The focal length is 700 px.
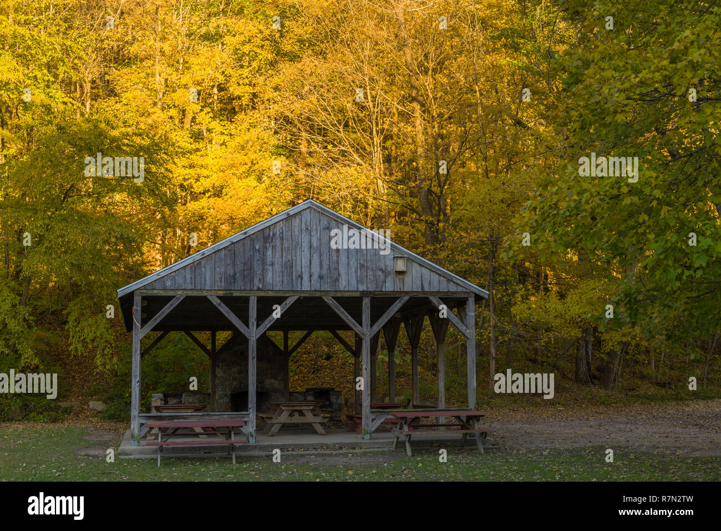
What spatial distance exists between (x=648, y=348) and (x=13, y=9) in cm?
2688

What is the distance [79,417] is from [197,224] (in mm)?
7527

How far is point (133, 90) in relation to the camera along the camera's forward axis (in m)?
26.3

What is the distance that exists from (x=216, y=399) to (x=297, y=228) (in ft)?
23.3

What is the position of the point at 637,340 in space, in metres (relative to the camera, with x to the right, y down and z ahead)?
(9.21, 2.51, 23.16)

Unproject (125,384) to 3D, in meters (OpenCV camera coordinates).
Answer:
(-7.55, 3.82, 22.39)

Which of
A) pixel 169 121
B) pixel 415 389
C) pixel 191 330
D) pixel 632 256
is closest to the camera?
pixel 632 256

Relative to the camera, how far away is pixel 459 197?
26578 mm

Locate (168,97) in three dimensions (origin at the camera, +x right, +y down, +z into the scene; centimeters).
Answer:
(-740, -647, 2683)

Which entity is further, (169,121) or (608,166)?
(169,121)

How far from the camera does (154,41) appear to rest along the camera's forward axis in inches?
1097

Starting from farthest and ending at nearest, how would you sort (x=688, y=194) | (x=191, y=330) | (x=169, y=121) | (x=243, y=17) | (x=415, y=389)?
(x=243, y=17) > (x=169, y=121) > (x=191, y=330) > (x=415, y=389) > (x=688, y=194)

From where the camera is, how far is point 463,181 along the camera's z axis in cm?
2716

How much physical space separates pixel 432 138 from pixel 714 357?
16.4 meters

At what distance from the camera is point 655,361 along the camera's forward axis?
2945 centimetres

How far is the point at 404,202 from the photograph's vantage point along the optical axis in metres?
27.0

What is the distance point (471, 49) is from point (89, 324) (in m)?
16.9

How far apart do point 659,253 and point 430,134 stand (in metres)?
18.0

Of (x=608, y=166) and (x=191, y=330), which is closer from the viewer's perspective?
(x=608, y=166)

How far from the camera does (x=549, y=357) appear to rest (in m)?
29.3

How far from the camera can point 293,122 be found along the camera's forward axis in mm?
30312

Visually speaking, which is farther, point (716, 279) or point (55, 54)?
point (55, 54)

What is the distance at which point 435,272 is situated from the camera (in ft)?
48.2
